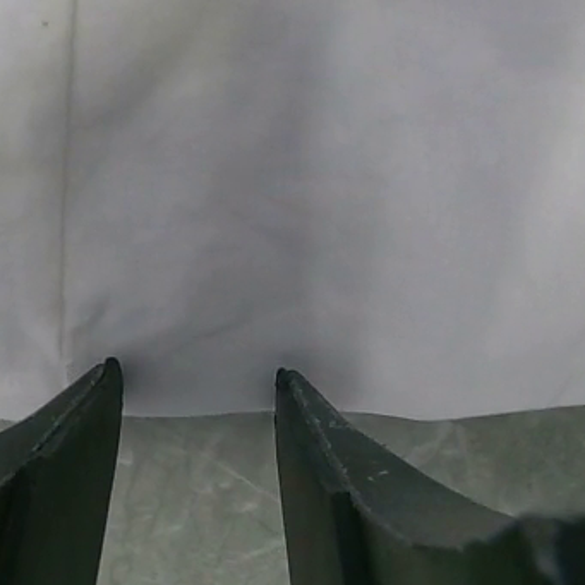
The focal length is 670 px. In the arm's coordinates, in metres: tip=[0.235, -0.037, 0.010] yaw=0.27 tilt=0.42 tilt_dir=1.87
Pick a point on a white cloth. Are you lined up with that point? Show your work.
White cloth: pixel (426, 148)
Where the gripper would land: (198, 372)
Offset right in the picture ~ 0.044 m
Offset up in the picture ~ 0.052 m
Picture right, in the arm's axes = (cos(yaw), sin(yaw)) = (cos(0.27), sin(0.27)) = (0.964, 0.267)
Picture up, in the arm's axes = (-sin(yaw), cos(yaw)) = (-0.267, 0.964)
Move = offset right * picture right + offset up * picture up = 0.044 * (0.964, 0.267) + 0.052 * (-0.267, 0.964) = (0.029, 0.062) m
Goal = tip + move = (0.235, -0.037) + (0.029, 0.062) = (0.264, 0.025) m
Distance to move = sqrt(0.029**2 + 0.062**2) = 0.068 m
Lined up (within 0.02 m)? 0.068 >= 0.02, so no
